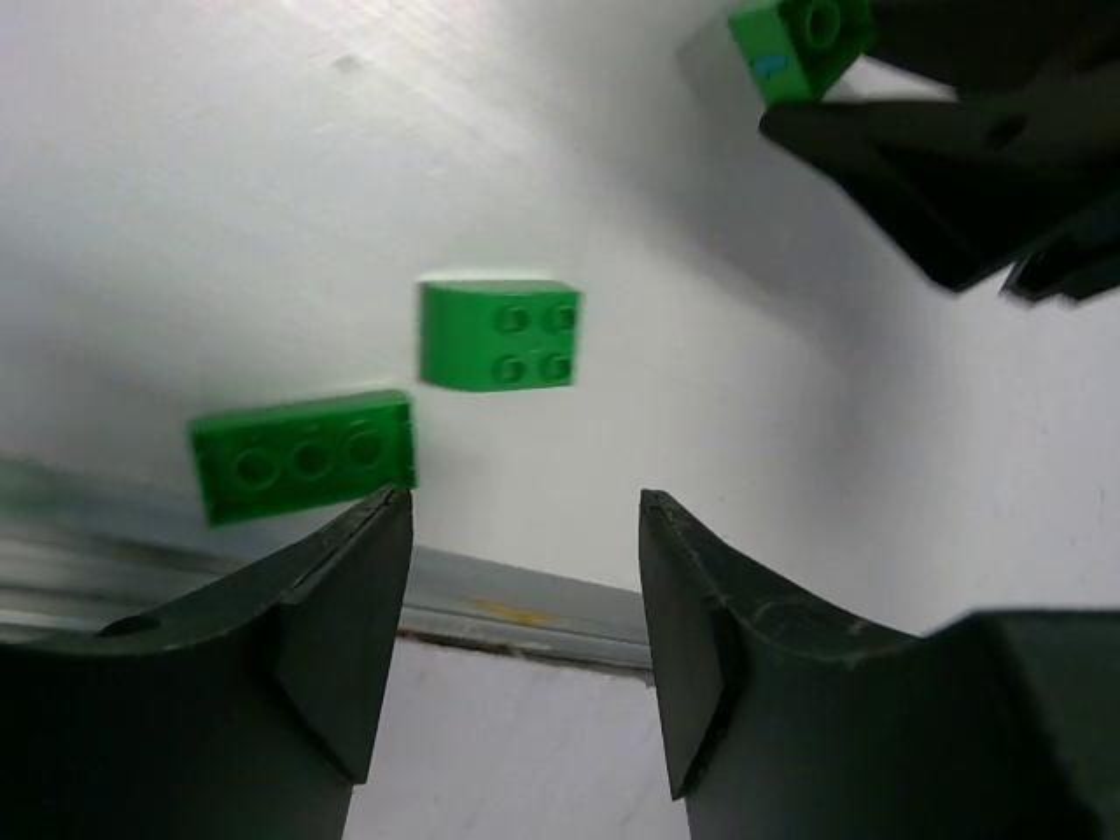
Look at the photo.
After rotating the image 360 degrees, does the longer green lego near (303,455) appear to the left of the square green lego near (499,335)? yes
If the arm slides the longer green lego near (303,455) to the left in the image, does that move it toward or away from the square green lego near (499,335)? away from
